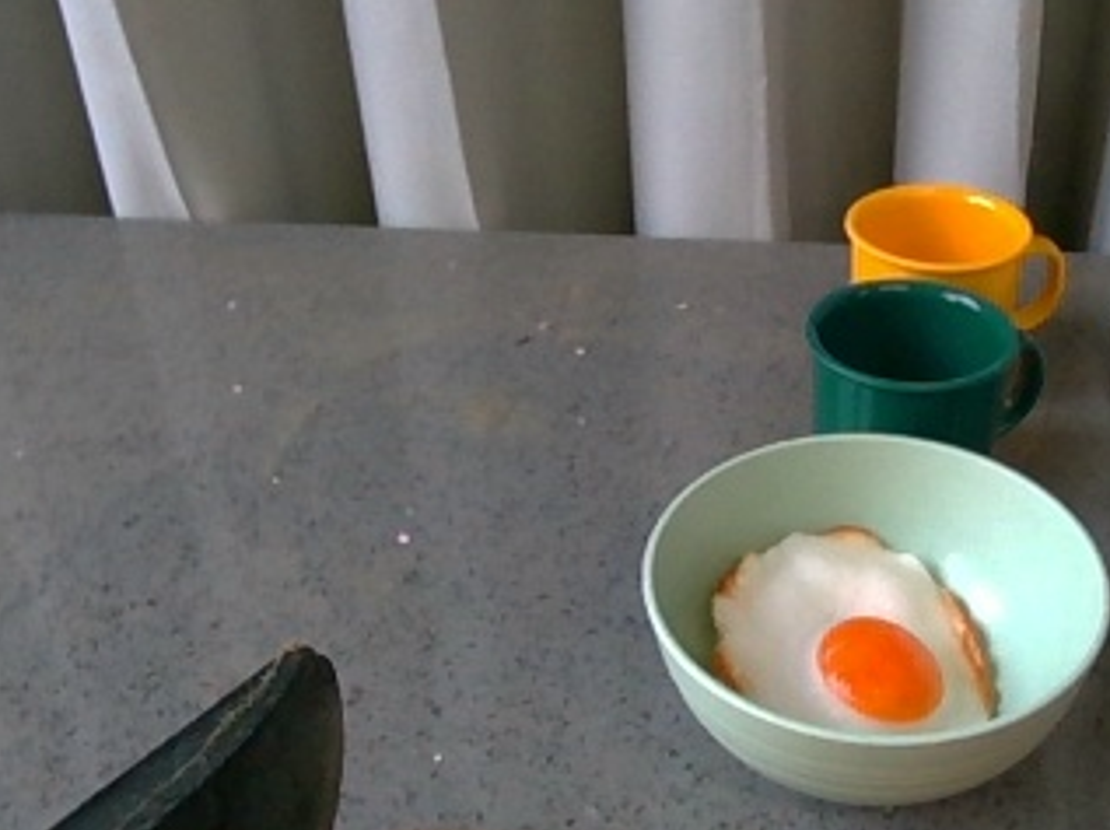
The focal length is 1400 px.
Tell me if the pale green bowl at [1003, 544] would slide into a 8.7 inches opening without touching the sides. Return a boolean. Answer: true
